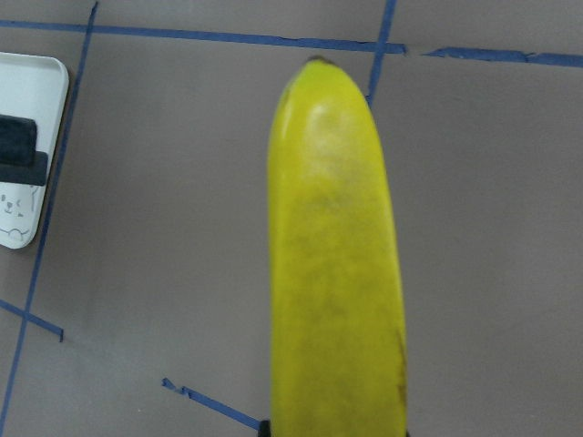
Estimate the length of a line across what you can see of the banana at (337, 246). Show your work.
Physical size ~ 4.1 cm
Edges: (270, 248), (395, 246)
Size in pixels = sqrt((395 - 270)**2 + (248 - 246)**2) = 125 px
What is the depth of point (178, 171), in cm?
49.3
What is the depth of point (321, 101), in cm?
14.2
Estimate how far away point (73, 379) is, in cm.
53.3
